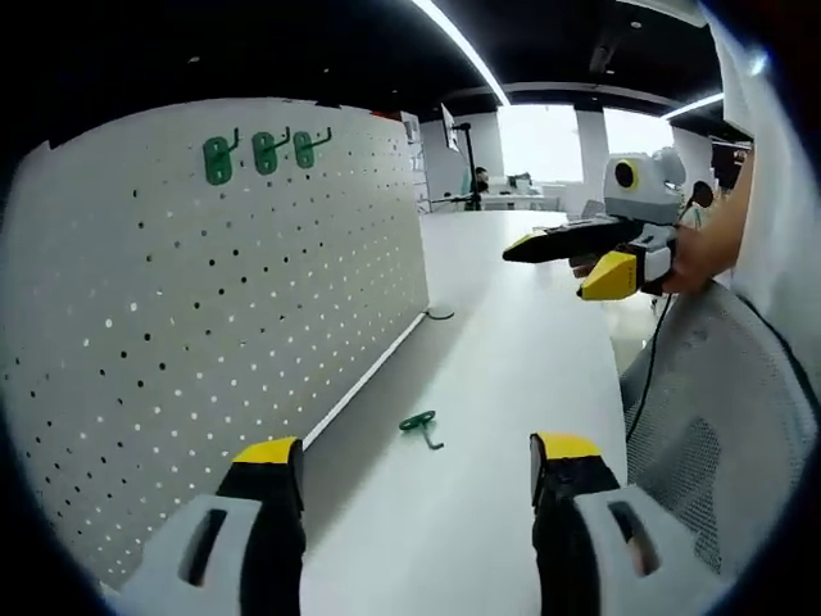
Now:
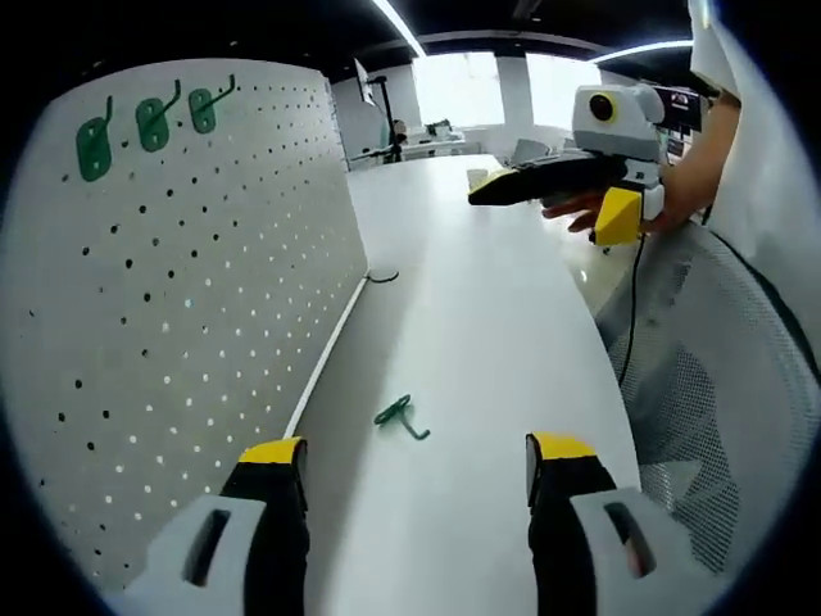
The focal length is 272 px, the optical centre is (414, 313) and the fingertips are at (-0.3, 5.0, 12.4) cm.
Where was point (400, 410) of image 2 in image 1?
[424, 423]
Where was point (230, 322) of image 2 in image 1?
[286, 330]
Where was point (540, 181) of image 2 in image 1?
[569, 243]
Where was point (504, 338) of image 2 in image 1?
[531, 377]
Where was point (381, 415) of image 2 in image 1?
[406, 422]
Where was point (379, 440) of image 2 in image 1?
[398, 448]
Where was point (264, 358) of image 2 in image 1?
[308, 367]
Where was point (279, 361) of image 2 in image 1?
[319, 373]
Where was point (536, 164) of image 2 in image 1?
[567, 228]
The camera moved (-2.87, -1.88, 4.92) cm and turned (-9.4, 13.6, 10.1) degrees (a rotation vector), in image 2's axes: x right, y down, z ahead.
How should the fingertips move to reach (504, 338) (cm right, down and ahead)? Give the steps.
Same point in image 1: (531, 377)
Lens distortion: too large to triangulate
Depth by eye ≈ 31.6 cm
Right of the camera ≈ 11.0 cm
Down from the camera ≈ 3.0 cm
From the fingertips = (right, down, depth) - fingertips = (11.0, 3.0, 31.6) - (-0.3, 5.0, 12.4) = (11.3, -2.0, 19.2) cm
Is that point where the fingertips would close? no
